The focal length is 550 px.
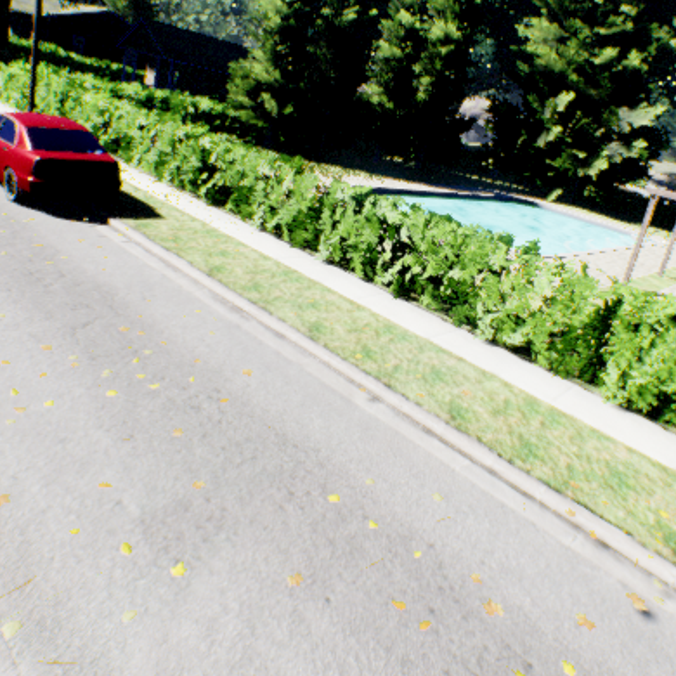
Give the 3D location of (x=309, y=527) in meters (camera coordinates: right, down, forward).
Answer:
(-0.21, 1.58, 5.10)

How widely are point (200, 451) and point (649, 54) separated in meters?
41.9

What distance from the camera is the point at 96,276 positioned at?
362 inches

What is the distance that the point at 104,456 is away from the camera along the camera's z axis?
545 centimetres

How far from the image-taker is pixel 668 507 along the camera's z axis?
6147 millimetres

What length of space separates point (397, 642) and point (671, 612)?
2572mm

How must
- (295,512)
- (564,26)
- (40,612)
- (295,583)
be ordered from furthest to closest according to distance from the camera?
(564,26)
(295,512)
(295,583)
(40,612)

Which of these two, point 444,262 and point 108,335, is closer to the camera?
point 108,335

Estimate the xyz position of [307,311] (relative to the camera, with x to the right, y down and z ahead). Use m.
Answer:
(-0.47, -0.50, 9.32)

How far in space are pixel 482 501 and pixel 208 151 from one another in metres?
12.0

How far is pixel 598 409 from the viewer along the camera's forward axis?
806cm

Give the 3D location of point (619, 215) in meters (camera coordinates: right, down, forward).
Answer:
(22.89, -9.92, 41.93)

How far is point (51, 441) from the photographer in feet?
18.1

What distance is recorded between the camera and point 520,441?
6.84m

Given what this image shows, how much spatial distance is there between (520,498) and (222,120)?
29240 millimetres

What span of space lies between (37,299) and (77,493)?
406cm

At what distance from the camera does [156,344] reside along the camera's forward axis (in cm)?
754

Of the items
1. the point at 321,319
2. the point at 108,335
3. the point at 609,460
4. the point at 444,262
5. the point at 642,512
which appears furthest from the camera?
the point at 444,262

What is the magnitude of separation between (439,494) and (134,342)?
4259mm

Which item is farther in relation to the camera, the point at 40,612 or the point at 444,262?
the point at 444,262

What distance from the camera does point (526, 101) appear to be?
4165cm

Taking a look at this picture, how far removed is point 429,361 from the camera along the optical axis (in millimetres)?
8441

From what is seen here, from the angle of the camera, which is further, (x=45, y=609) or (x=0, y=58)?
(x=0, y=58)
